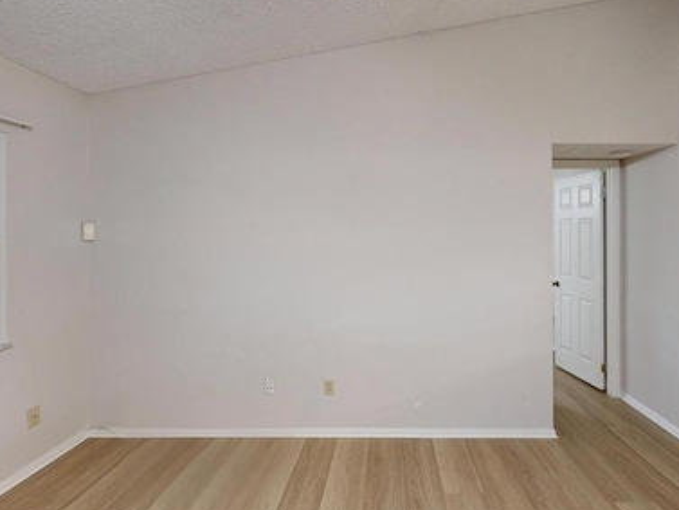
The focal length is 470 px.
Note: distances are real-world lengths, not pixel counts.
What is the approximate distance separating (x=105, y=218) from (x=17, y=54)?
1092 millimetres

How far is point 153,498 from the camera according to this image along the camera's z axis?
2.59m

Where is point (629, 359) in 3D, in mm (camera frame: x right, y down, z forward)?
(2429, 872, 3617)

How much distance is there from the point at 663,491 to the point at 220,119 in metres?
3.57

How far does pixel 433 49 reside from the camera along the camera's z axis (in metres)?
3.23

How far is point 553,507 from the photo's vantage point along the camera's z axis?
2242mm

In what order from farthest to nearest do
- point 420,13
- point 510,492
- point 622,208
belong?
point 622,208, point 420,13, point 510,492

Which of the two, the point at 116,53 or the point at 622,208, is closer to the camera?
the point at 116,53

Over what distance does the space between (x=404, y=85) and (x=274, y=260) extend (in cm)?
152

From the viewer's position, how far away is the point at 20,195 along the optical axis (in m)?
2.98

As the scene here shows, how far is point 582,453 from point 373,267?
72.0 inches

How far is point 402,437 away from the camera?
3.20 m

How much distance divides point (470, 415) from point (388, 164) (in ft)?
6.08

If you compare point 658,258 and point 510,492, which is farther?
point 658,258

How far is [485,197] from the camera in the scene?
316cm

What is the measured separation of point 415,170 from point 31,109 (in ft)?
7.86

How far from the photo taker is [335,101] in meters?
3.30

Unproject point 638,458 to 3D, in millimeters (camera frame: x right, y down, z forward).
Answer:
(1872, 1271, 2681)

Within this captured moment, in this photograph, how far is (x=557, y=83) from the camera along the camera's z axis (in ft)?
10.2

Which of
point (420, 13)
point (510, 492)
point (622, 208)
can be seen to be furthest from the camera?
point (622, 208)

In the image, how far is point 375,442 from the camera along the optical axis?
3.14 meters

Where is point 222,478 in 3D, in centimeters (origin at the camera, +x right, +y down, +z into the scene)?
(-66, 130, 277)
